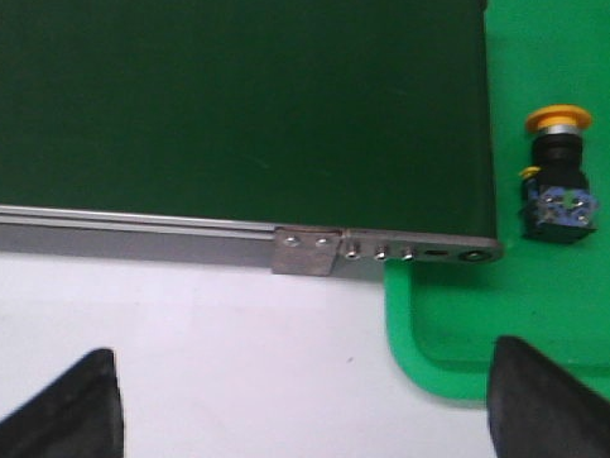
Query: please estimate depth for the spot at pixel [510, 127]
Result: 40.4 centimeters
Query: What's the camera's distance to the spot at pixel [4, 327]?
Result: 33.2 centimeters
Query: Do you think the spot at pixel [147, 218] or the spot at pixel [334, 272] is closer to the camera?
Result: the spot at pixel [147, 218]
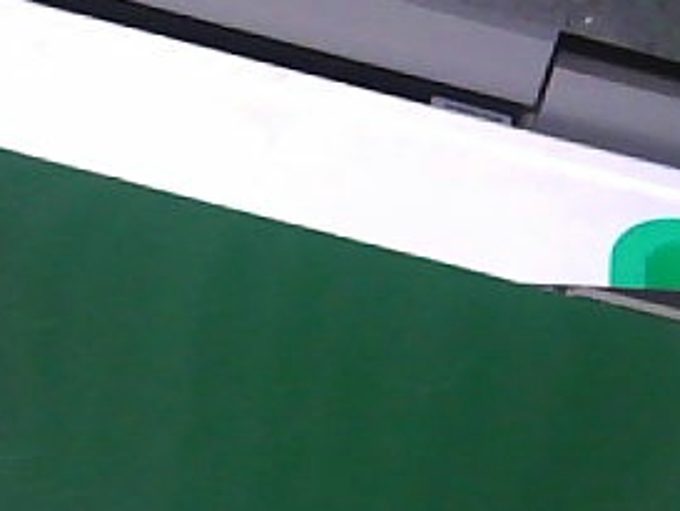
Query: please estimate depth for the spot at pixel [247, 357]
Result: 33.8 centimeters
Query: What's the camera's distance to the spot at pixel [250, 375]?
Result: 33.3 centimeters
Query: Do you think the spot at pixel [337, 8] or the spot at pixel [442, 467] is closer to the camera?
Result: the spot at pixel [442, 467]
